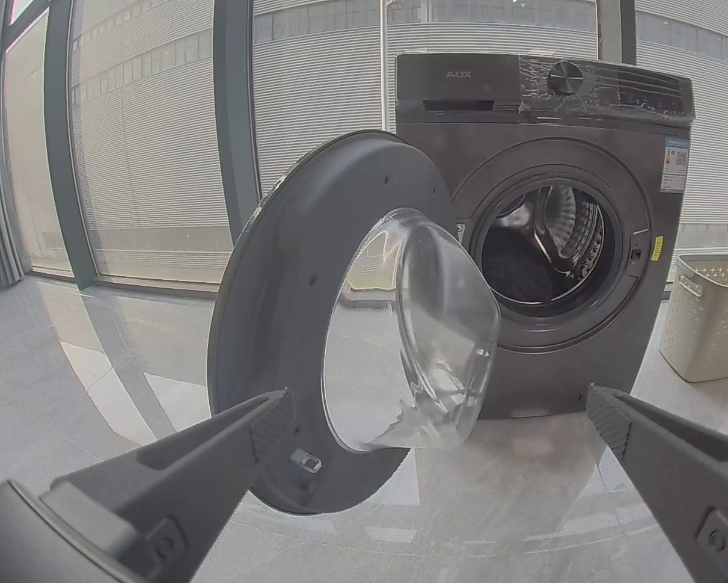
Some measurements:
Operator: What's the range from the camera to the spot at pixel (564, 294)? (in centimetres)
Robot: 62.6 cm.
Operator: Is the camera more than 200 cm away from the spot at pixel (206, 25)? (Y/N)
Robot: N.
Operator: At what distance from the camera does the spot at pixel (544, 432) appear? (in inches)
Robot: 26.8 in.
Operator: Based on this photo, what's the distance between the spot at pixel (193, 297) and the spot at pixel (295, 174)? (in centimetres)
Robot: 162.3 cm.
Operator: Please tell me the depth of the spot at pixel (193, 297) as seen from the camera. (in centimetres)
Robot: 160.6 cm.
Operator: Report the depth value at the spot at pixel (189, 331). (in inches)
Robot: 51.6 in.
